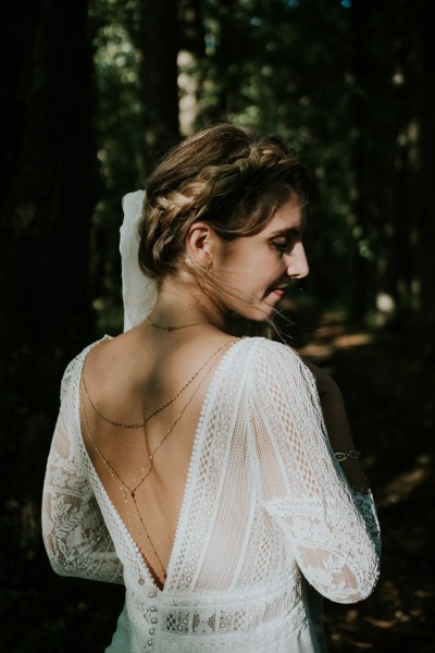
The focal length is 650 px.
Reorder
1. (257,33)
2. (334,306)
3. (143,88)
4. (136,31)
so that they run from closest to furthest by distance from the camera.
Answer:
(143,88) → (136,31) → (257,33) → (334,306)

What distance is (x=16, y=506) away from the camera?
3.51m

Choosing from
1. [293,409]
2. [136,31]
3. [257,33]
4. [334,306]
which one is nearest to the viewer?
[293,409]

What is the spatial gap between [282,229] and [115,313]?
423 inches

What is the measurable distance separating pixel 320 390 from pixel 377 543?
1.35ft

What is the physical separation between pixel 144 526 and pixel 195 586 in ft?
0.66

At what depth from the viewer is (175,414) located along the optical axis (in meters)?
1.56

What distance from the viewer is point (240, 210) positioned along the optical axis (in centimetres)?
162

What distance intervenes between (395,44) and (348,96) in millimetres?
1469

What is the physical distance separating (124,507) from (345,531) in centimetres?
60

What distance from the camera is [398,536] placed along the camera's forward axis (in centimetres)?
571

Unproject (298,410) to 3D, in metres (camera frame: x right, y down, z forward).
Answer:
(0.18, 0.19, 1.44)

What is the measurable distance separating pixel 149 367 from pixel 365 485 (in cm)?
68

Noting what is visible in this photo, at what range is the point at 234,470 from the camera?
4.93 feet

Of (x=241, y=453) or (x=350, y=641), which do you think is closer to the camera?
(x=241, y=453)

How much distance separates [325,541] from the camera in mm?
1448

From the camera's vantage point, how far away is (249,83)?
39.3 feet

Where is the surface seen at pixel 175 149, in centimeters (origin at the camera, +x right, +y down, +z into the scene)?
(-11, -48, 175)

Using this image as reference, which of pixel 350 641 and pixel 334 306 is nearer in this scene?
pixel 350 641

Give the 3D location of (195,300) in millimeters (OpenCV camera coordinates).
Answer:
(-58, -67, 1698)

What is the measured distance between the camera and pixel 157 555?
1.68 metres

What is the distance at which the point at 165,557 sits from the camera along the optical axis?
5.46 feet

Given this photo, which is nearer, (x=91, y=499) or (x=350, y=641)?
(x=91, y=499)
